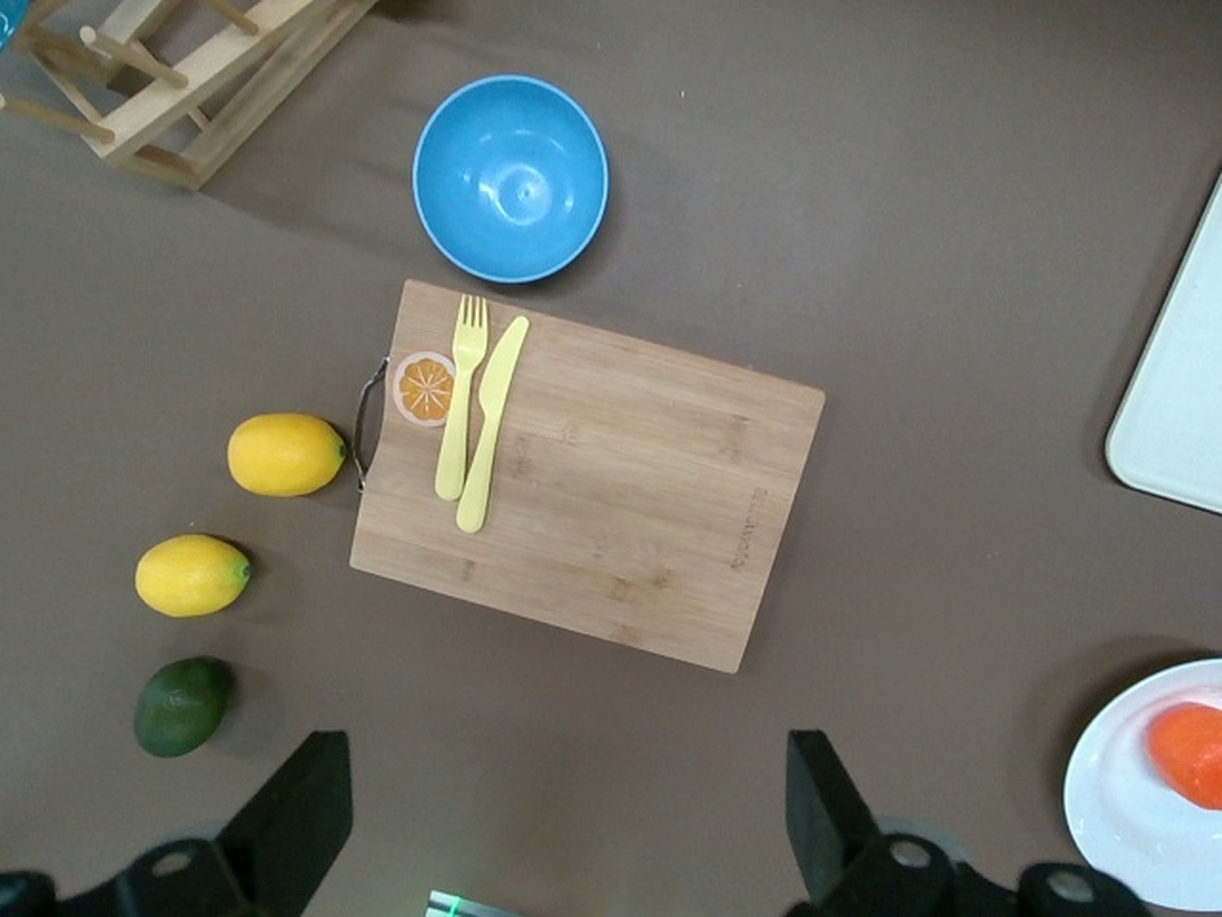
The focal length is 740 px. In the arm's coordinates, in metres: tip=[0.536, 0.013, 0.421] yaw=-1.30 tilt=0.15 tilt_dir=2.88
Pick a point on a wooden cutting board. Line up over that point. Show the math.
Wooden cutting board: pixel (652, 459)
Going straight down, the gripper lands at: (646, 428)
Error right in the picture ≈ 0.005 m
Error up in the picture ≈ -0.023 m
Picture right, in the arm's axes = (cos(yaw), sin(yaw)) = (cos(-1.30), sin(-1.30)) = (0.267, -0.964)
Picture up, in the arm's axes = (-sin(yaw), cos(yaw)) = (0.964, 0.267)
Move = error right * picture right + error up * picture up = 0.005 * (0.267, -0.964) + (-0.023) * (0.964, 0.267) = (-0.021, -0.011) m
Goal = tip + move = (0.536, 0.013) + (-0.021, -0.011) = (0.515, 0.002) m
Distance to move = sqrt((-0.021)^2 + (-0.011)^2) = 0.024 m
Lined up before the move (within 0.02 m)? 0.024 >= 0.02, so no
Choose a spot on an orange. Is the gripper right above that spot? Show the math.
Orange: pixel (422, 386)
Going straight down, the gripper lands at: (646, 428)
Error right in the picture ≈ -0.171 m
Error up in the picture ≈ 0.035 m
Picture right, in the arm's axes = (cos(yaw), sin(yaw)) = (cos(-1.30), sin(-1.30)) = (0.267, -0.964)
Picture up, in the arm's axes = (-sin(yaw), cos(yaw)) = (0.964, 0.267)
Move = error right * picture right + error up * picture up = -0.171 * (0.267, -0.964) + 0.035 * (0.964, 0.267) = (-0.012, 0.174) m
Goal = tip + move = (0.536, 0.013) + (-0.012, 0.174) = (0.524, 0.187) m
Distance to move = sqrt((-0.012)^2 + 0.174^2) = 0.174 m
Lined up (within 0.02 m)? 0.174 >= 0.02, so no
